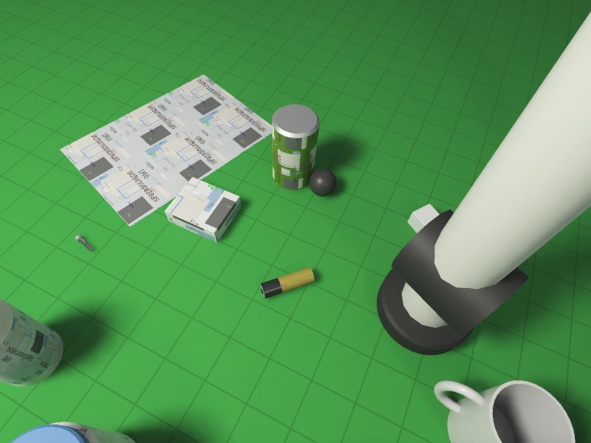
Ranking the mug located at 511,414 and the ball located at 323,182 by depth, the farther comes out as the ball.
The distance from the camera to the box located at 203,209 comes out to 54.3 centimeters.
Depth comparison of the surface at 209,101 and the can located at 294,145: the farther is the surface at 209,101.
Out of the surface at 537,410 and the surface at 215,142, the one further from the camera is the surface at 215,142.
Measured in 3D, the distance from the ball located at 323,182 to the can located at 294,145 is 8.0 centimeters.
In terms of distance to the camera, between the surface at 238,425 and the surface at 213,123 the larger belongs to the surface at 213,123.
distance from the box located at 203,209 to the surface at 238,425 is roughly 28.1 centimeters
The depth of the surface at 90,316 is 48.1 centimeters.
